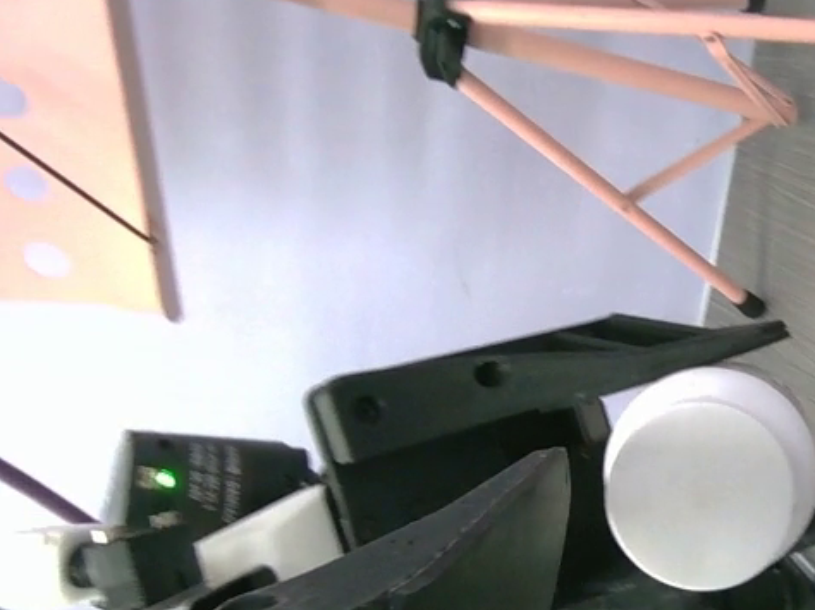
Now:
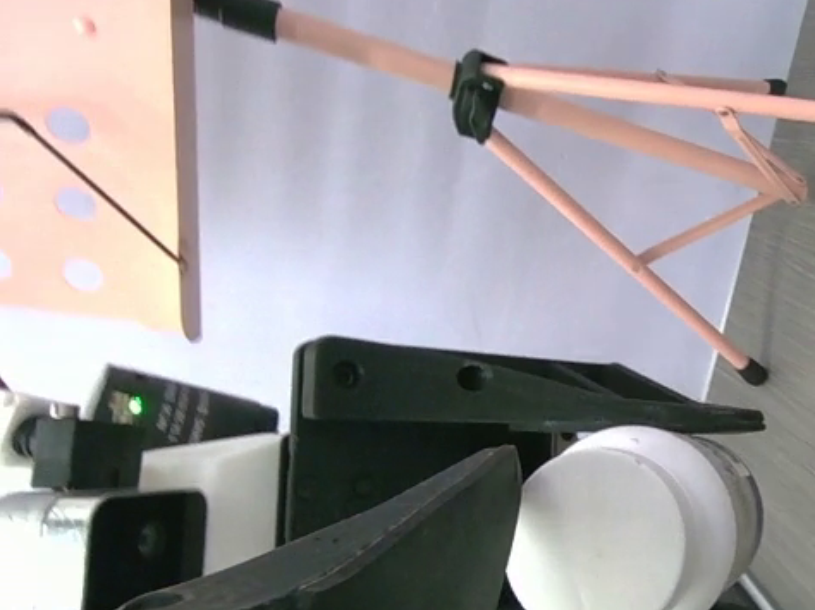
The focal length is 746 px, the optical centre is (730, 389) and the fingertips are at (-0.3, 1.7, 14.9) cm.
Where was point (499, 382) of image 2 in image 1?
[517, 369]
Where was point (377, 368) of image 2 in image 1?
[396, 395]
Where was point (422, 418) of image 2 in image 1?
[452, 429]
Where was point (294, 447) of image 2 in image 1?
[339, 494]
